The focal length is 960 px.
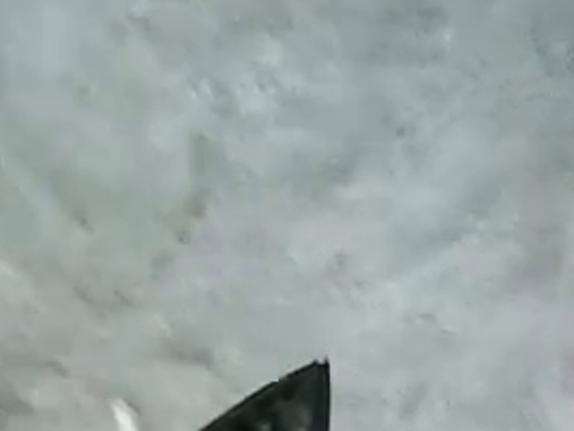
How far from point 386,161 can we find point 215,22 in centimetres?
3.9

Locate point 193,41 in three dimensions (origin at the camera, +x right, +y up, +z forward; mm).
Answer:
(-16, 31, 179)

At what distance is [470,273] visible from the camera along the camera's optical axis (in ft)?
0.598

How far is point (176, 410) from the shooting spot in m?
0.208

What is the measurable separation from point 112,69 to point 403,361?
78 millimetres

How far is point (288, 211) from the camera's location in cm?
18.6

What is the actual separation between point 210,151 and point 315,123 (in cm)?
2.1

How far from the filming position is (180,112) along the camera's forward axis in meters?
0.184

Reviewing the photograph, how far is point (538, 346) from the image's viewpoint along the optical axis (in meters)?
0.184

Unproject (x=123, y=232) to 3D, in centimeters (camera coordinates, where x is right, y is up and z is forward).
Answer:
(-3.2, -0.3, 19.6)

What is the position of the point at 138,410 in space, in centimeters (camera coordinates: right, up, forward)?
(-3.1, -4.1, 21.0)

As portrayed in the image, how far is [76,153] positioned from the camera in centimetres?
19.2

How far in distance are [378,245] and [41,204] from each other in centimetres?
6.6

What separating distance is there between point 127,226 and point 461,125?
6.9cm

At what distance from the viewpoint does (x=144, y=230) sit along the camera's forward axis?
0.195 m

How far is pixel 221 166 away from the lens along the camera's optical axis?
0.186 metres

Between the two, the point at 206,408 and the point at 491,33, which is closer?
the point at 491,33

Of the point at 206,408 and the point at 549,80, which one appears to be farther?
the point at 206,408

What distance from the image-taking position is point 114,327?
20.4 cm

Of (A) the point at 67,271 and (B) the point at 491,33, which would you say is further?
(A) the point at 67,271

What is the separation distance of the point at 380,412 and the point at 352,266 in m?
0.033
